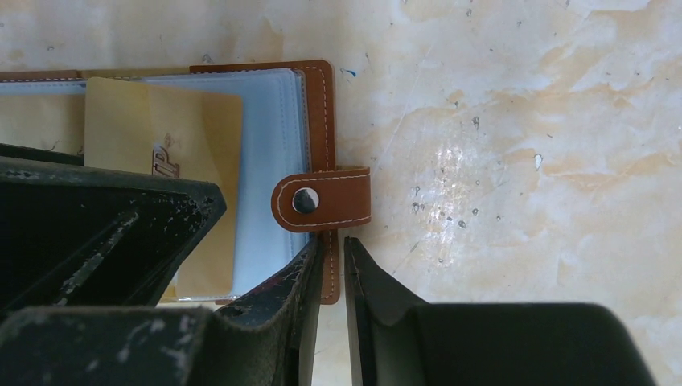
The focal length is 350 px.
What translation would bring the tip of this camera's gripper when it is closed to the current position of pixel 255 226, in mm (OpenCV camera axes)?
(-33, -7, -1)

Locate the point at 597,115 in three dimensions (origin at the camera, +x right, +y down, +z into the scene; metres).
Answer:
(0.100, -0.031, 0.134)

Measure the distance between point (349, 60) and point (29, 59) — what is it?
0.444ft

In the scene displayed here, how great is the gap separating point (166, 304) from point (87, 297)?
6.5 cm

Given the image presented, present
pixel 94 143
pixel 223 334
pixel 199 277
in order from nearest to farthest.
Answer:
pixel 223 334 < pixel 94 143 < pixel 199 277

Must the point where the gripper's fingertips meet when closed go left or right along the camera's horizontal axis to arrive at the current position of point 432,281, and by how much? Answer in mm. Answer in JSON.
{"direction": "right", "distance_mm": 44}

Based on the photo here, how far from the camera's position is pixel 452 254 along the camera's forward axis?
151 millimetres

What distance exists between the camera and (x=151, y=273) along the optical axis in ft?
0.34

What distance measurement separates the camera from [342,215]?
12.7 centimetres

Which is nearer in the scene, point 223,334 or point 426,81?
point 223,334

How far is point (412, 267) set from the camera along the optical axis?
15.3 centimetres

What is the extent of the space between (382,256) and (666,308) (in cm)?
12.5

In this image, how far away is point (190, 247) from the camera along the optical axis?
113 millimetres

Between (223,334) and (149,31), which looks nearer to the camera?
(223,334)

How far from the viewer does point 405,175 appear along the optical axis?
14.5 centimetres

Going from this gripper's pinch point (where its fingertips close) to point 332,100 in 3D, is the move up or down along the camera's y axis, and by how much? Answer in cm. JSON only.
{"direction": "up", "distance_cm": 5.8}

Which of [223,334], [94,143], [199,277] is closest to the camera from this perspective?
[223,334]

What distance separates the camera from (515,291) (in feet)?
0.50

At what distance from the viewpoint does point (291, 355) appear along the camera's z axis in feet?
0.28

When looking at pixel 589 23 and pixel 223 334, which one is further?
pixel 589 23

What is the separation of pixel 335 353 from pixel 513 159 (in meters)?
0.12

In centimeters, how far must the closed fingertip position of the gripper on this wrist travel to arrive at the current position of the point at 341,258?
0.9

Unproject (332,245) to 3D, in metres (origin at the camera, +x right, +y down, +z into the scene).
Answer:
(-0.004, 0.022, 0.151)

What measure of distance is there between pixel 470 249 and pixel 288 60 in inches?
4.30

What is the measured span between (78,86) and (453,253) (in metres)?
0.17

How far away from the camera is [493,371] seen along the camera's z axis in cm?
3.0

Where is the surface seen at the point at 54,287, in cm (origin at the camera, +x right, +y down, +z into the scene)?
(-6.6, 2.1, 7.8)
